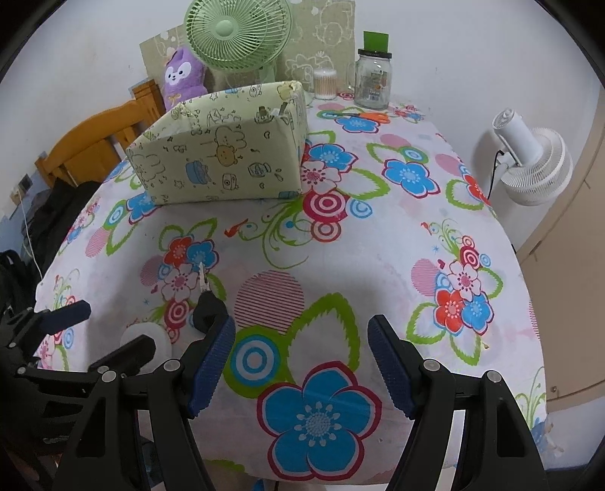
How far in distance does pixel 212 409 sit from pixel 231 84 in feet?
2.28

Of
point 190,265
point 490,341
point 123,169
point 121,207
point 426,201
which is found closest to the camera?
point 490,341

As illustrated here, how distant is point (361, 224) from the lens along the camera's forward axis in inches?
8.82

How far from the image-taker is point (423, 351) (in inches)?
5.92

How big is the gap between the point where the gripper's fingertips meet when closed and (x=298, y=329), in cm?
4.4

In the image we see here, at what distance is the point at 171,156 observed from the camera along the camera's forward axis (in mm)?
200

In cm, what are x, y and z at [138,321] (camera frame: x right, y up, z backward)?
(-15.6, -6.0, -17.7)

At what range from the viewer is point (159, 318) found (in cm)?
17.9

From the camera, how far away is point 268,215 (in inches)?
9.41

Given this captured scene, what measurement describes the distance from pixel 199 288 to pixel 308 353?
0.365 feet

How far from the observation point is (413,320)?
0.17 m

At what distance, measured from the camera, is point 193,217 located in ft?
0.82

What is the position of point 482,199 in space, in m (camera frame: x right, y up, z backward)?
(0.253, 0.082, -0.243)

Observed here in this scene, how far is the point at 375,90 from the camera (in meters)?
0.37

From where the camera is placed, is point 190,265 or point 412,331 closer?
point 412,331

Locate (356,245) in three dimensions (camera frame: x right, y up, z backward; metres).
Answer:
(0.051, 0.012, -0.210)

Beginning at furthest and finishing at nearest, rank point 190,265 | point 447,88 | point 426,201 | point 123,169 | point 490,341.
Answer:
point 447,88, point 123,169, point 426,201, point 190,265, point 490,341

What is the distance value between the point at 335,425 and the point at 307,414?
0.02 m

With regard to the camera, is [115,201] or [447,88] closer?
[115,201]

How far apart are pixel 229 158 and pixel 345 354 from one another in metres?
0.20

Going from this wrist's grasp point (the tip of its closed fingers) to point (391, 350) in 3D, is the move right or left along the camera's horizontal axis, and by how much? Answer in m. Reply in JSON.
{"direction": "right", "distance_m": 0.035}

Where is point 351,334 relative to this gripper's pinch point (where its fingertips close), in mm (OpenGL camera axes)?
(36, -21, -35)

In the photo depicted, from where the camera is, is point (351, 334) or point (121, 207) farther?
point (121, 207)

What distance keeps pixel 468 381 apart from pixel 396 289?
12.2 centimetres

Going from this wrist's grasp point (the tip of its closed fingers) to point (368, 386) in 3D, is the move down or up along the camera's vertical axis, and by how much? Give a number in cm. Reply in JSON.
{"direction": "down", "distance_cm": 5.4}

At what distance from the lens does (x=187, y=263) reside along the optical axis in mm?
212

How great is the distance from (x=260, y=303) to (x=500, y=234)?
0.943 feet
